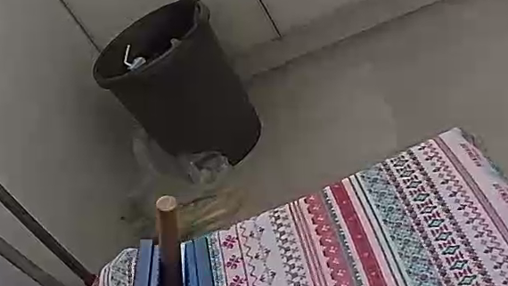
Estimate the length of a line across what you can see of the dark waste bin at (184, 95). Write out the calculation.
Physical span ≈ 21.2 cm
Edge pixels: (133, 115), (232, 69)
Span in the image = √((232 − 133)² + (115 − 69)²) = 109 px
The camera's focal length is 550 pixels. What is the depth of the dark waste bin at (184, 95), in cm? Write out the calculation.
Depth = focal length × physical span / span in the image = 550 × 21.2 / 109 = 107.0 cm
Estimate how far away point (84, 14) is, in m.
1.252
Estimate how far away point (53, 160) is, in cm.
102.0
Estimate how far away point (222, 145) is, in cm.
108.1
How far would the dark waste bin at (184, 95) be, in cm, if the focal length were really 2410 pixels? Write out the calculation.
Depth = focal length × physical span / span in the image = 2410 × 21.2 / 109 = 468.7 cm
